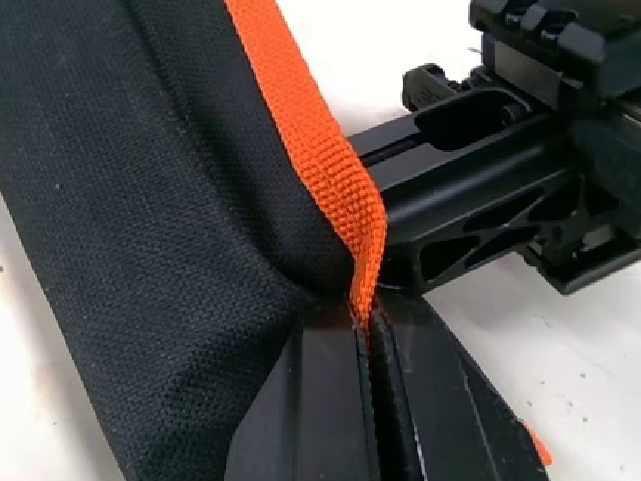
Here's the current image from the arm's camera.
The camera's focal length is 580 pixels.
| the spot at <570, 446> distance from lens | 5.0 inches |
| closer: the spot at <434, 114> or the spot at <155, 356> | The spot at <155, 356> |
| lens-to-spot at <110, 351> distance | 3.6 inches |
